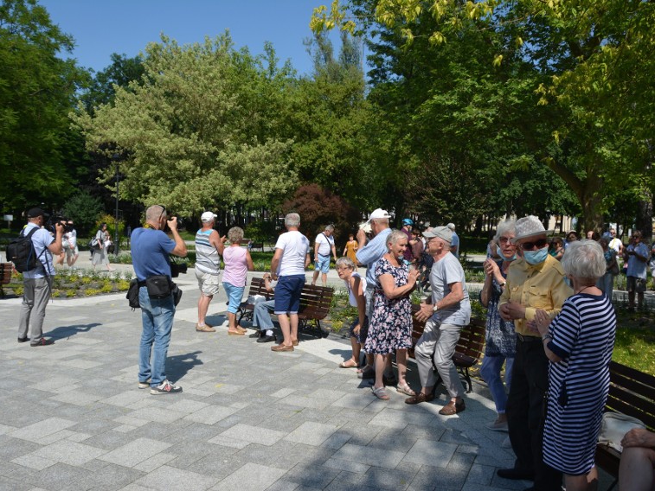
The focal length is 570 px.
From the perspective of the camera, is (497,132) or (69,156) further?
(69,156)

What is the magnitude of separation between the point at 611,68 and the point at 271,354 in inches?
309

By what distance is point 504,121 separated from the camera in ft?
54.6

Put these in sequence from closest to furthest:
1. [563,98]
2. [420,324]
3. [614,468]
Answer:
[614,468], [420,324], [563,98]

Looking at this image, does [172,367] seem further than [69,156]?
No

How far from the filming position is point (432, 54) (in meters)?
18.4

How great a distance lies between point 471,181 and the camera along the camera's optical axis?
1110 inches

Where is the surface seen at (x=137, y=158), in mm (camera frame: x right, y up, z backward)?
(-9294, 4245, -27932)

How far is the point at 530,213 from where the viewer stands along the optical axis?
168ft

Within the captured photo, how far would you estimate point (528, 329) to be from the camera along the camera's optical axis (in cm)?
398

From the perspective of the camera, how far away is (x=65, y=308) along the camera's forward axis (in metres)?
12.2

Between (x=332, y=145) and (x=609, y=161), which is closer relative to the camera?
(x=609, y=161)

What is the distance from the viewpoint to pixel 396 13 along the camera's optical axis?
8.74 m

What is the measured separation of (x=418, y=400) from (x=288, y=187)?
25.1 meters

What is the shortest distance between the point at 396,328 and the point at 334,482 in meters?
2.22

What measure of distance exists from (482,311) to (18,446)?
29.0 ft

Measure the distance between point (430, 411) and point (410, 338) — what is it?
2.59 ft

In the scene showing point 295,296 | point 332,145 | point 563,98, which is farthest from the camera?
point 332,145

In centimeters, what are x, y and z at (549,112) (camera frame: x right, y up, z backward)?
(641, 384, -1658)

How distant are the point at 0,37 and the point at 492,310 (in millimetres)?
34806

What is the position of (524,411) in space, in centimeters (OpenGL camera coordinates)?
(147, -123, -426)

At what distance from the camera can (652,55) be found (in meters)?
9.78

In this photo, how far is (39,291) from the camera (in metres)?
8.56
